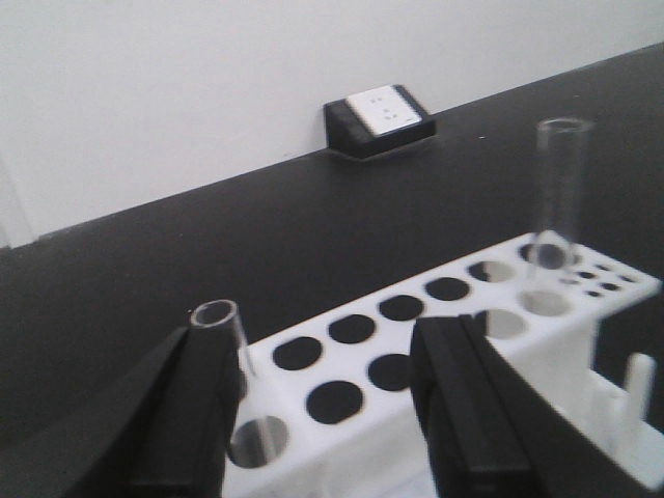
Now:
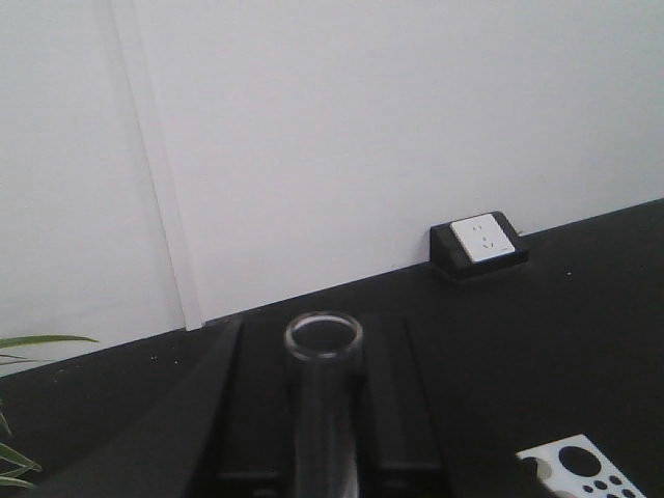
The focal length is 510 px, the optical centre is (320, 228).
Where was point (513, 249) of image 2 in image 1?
[418, 119]
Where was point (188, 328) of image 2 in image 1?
[13, 244]
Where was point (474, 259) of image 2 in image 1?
[376, 132]
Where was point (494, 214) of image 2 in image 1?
[393, 86]
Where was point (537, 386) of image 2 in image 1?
[463, 235]
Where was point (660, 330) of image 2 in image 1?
[588, 169]
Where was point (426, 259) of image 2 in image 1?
[325, 145]
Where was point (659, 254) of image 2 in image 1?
[570, 113]
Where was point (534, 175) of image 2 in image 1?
[433, 41]
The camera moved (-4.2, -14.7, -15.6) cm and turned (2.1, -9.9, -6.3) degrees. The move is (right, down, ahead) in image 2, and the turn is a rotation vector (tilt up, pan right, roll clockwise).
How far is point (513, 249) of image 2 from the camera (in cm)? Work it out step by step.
Match in image 1: (418, 119)
Lens distortion: small
With the camera's turn undone = (418, 119) rotated by (-2.1, 9.9, 6.3) degrees = (523, 150)
Parallax in y = 150 - 249 = -99 px
Pixels from centre = 150 - 228 = -78 px
Depth = (focal length * move down - pixels from centre * move ahead) / parallax = (510 * (-14.7) - (-78) * (-15.6)) / (-99) = (-7497 - 1216.8) / (-99) = -8713.8 / (-99) = 88.0 cm
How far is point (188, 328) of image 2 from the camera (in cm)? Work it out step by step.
Match in image 1: (13, 244)
Lens distortion: small
With the camera's turn undone = (13, 244) rotated by (-2.1, 9.9, 6.3) degrees = (122, 234)
Parallax in y = 234 - 328 = -94 px
Pixels from centre = 234 - 228 = 6 px
Depth = (focal length * move down - pixels from centre * move ahead) / parallax = (510 * (-14.7) - 6 * (-15.6)) / (-94) = (-7497 - (-93.6)) / (-94) = -7403.4 / (-94) = 78.8 cm
